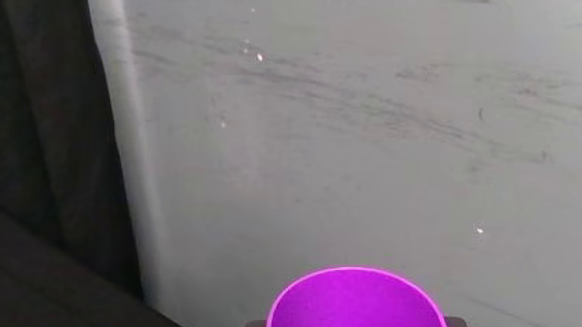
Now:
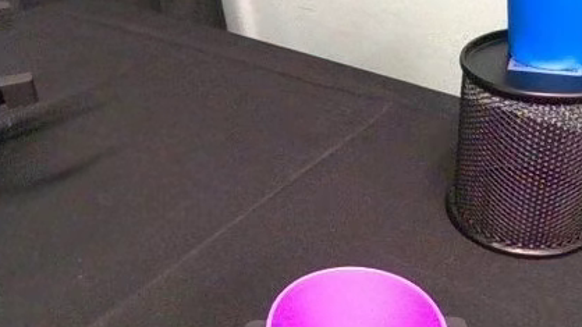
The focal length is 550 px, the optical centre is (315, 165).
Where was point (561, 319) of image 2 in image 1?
out of view
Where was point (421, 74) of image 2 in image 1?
hidden
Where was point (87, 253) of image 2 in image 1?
out of view
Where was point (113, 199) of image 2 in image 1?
out of view
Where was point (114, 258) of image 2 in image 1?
out of view
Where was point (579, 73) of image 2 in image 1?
out of view
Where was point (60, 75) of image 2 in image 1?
out of view
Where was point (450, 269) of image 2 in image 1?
out of view
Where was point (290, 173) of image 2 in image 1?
out of view
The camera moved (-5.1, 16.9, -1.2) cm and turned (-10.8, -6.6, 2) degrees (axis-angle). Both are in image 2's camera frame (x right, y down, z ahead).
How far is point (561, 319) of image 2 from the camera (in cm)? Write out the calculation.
Match in image 1: out of view, so can't triangulate
Estimated depth: about 26.1 cm
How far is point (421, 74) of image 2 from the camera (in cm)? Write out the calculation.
Match in image 1: hidden, so can't triangulate
Estimated depth: about 82.2 cm
